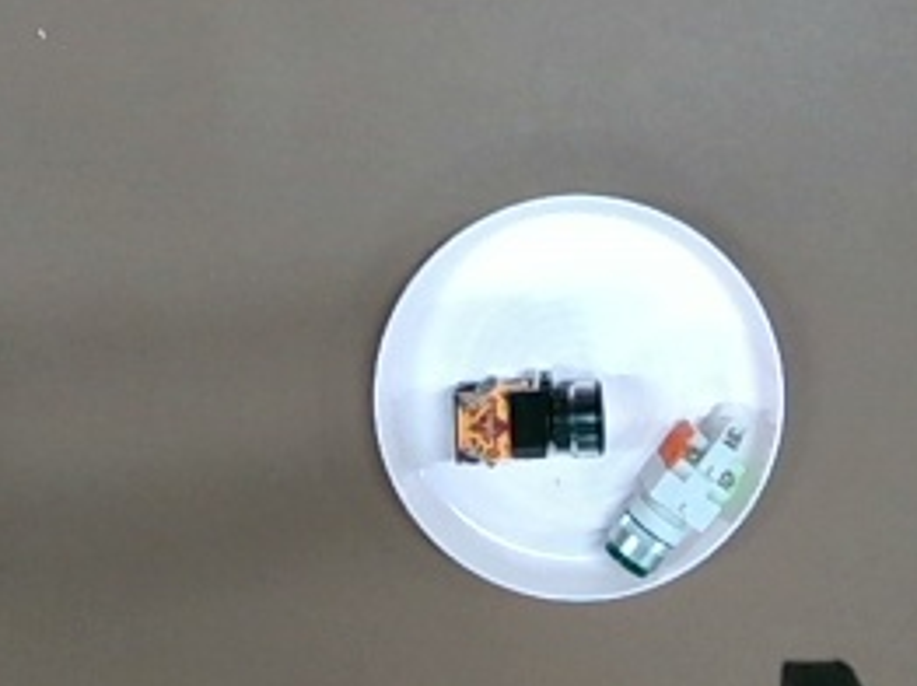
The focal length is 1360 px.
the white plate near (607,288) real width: 184 mm.
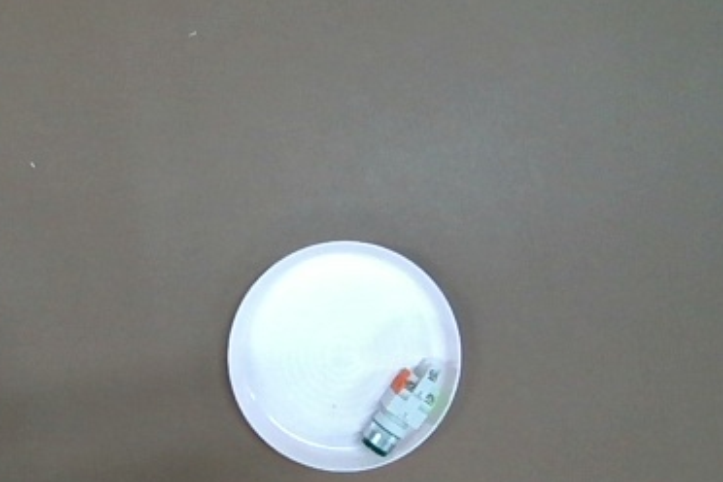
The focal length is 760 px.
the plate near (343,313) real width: 183 mm.
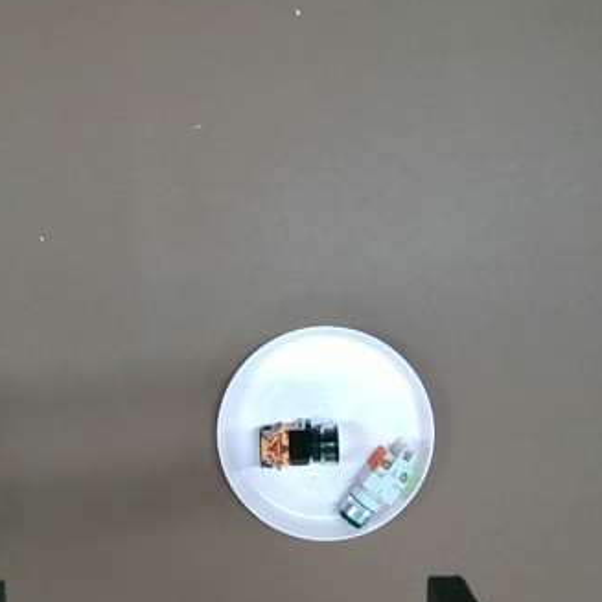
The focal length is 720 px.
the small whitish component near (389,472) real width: 39 mm.
